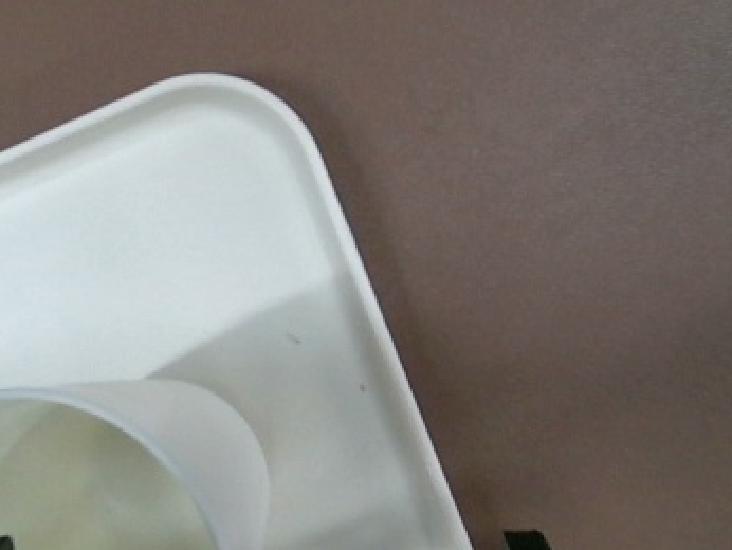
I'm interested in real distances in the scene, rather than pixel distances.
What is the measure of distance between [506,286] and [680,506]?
0.071 m

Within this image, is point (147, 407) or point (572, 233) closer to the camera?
point (147, 407)

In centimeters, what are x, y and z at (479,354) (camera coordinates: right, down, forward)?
(2.9, 2.1, 22.0)

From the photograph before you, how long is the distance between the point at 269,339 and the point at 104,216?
0.189 ft

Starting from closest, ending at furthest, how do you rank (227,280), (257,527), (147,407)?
(147,407)
(257,527)
(227,280)

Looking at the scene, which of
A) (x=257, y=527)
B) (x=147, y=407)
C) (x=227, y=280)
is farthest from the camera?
(x=227, y=280)

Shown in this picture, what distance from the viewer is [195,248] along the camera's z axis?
222mm

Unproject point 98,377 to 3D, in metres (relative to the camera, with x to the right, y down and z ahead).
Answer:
(-0.075, 0.029, 0.225)

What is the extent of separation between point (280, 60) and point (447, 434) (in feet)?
0.363

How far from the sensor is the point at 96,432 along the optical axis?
21.9 centimetres

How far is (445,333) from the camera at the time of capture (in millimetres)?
220

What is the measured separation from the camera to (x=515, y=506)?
0.220 m

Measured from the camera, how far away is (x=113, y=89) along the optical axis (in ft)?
0.736

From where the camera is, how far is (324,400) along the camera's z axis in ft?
0.725

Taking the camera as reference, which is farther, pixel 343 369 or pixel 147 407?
pixel 343 369

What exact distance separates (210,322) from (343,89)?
0.239ft

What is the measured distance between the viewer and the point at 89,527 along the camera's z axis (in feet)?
0.709

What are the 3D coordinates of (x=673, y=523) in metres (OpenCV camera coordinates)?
(0.079, 0.064, 0.217)

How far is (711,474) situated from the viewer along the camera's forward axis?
216 mm

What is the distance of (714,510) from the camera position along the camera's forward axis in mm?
216

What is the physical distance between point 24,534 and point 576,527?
140mm
